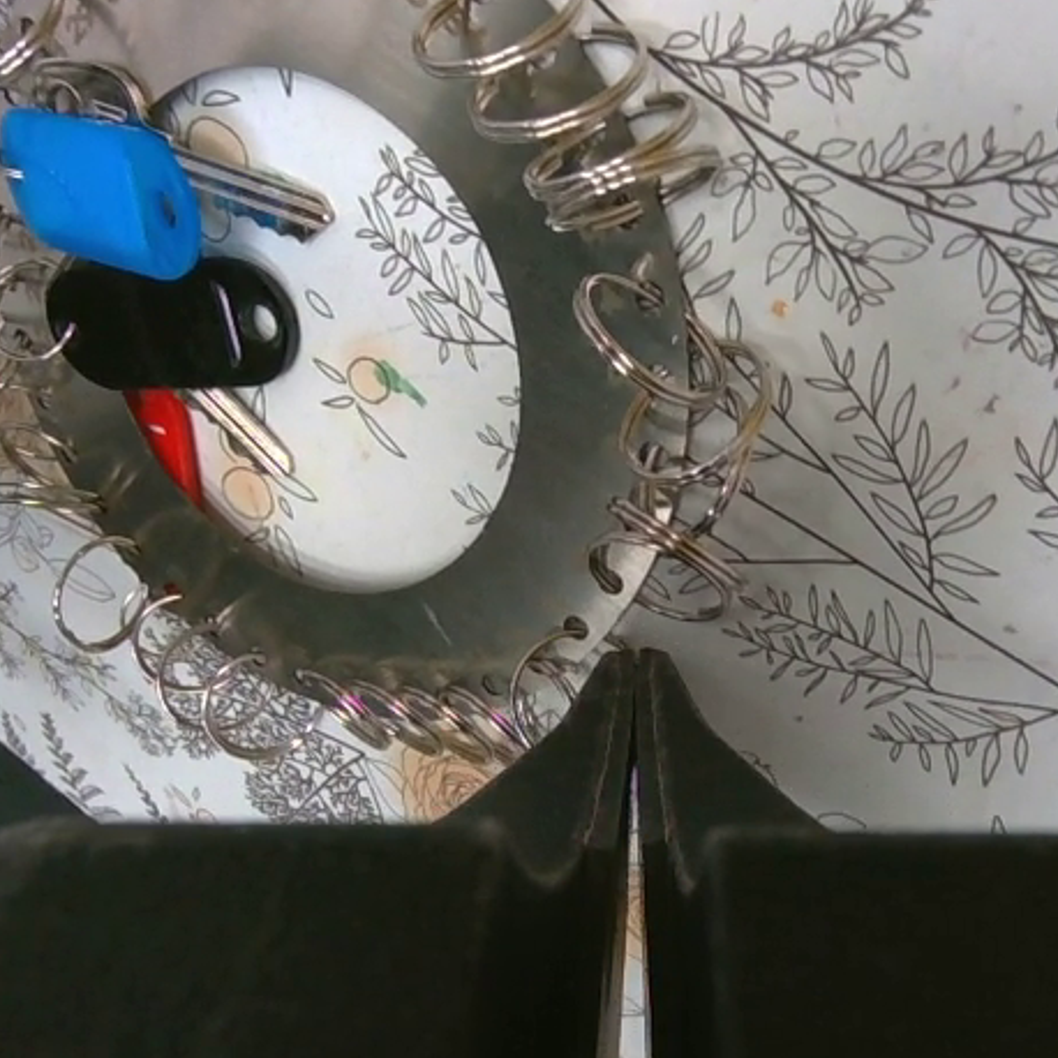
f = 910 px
Estimate the blue key at (102, 190)'s real width, not how big it looks in the image.
2 cm
camera to the blue key at (102, 190) distance pls
Options: 14 cm | 24 cm
14 cm
How big is the blue key at (102, 190) along its longest side?
Options: 3 cm | 2 cm
3 cm
